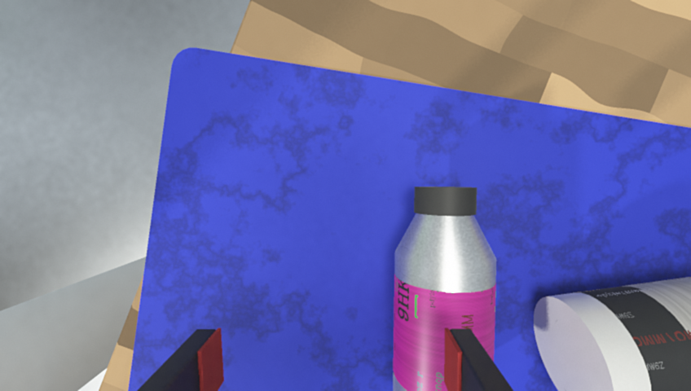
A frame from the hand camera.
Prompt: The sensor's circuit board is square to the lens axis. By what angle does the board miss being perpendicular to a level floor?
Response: 87°.

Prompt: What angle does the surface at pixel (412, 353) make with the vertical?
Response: 42°.

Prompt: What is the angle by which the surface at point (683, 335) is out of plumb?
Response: 52°.

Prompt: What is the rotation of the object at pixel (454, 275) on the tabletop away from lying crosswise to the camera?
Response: 90°.

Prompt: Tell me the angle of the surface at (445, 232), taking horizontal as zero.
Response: 31°.

